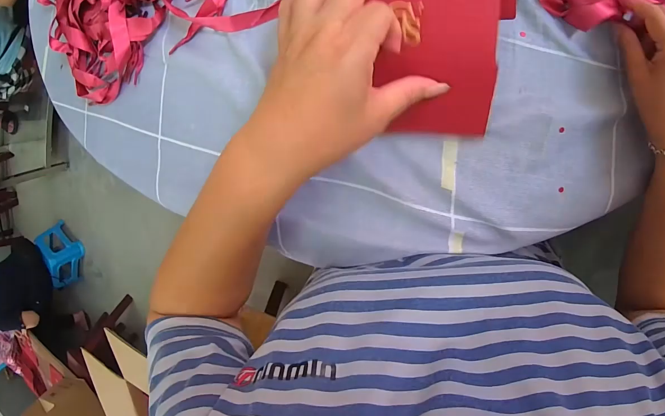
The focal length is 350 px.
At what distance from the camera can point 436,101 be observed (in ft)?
0.750

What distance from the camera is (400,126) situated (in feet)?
0.785

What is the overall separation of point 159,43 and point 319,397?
357 mm

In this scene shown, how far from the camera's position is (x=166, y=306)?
10.24 inches

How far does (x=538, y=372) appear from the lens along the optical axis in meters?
0.154

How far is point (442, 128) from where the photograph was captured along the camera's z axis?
24.5 centimetres

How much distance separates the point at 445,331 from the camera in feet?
0.650

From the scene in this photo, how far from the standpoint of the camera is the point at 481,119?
0.792 ft

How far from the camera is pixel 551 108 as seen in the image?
237 millimetres

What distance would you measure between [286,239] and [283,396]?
0.550 feet

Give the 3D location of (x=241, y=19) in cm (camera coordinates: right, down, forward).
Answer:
(-8.9, -16.8, 27.5)

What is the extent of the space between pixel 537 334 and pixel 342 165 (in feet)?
0.661

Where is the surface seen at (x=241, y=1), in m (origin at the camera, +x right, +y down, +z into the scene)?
(-0.092, -0.190, 0.276)

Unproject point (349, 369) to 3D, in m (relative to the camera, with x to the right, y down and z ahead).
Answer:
(0.007, 0.096, 0.190)

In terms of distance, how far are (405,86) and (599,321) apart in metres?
0.206

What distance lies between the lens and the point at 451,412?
14.8 cm
